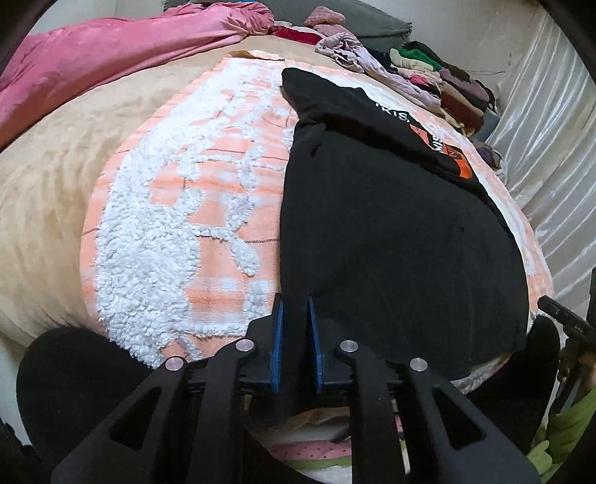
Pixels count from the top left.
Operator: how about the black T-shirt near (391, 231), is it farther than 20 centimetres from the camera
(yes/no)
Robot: no
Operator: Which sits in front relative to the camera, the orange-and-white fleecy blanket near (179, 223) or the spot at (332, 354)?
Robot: the spot at (332, 354)
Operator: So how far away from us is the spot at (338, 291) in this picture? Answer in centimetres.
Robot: 12.9 centimetres
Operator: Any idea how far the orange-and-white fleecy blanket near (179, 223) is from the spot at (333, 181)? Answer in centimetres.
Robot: 12.0 centimetres
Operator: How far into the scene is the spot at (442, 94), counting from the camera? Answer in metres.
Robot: 1.265 metres
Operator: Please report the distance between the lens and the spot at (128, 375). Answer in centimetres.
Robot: 8.3 centimetres
